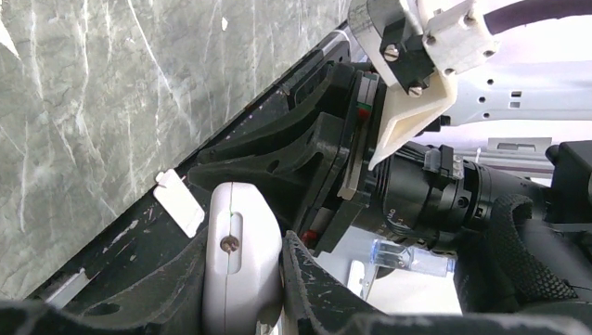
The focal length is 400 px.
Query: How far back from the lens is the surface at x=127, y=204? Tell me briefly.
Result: Relative to the camera, the surface at x=127, y=204 sits at a depth of 0.243 m.
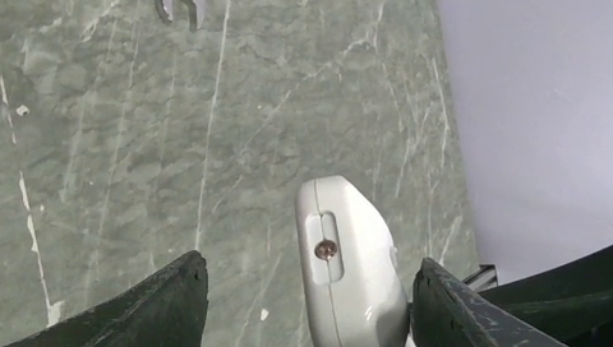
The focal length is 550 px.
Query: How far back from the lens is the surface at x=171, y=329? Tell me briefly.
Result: Relative to the camera, the surface at x=171, y=329 sits at a depth of 0.117 m.
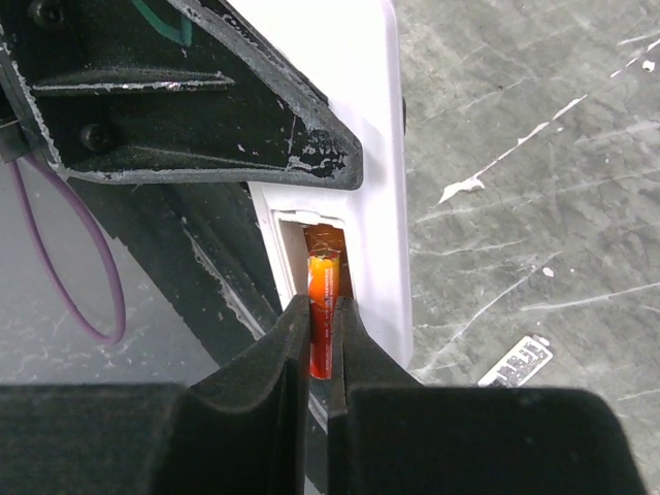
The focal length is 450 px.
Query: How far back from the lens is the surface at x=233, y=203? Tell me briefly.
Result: Relative to the camera, the surface at x=233, y=203 sits at a depth of 0.356 m.
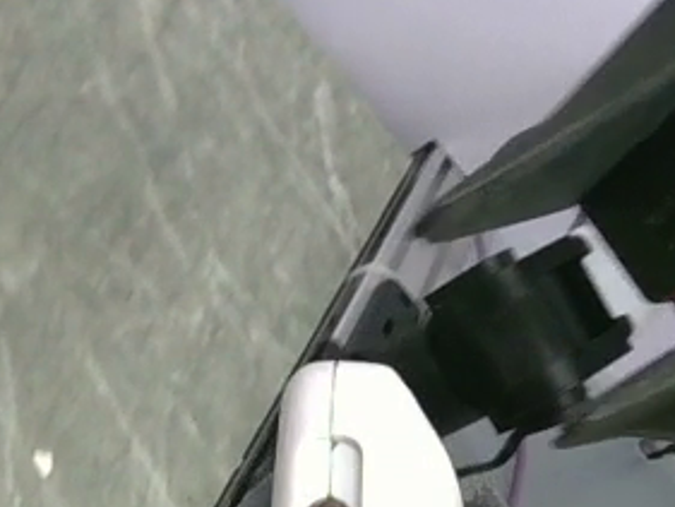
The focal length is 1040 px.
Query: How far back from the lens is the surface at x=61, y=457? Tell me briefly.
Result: Relative to the camera, the surface at x=61, y=457 sits at a depth of 0.421 m.
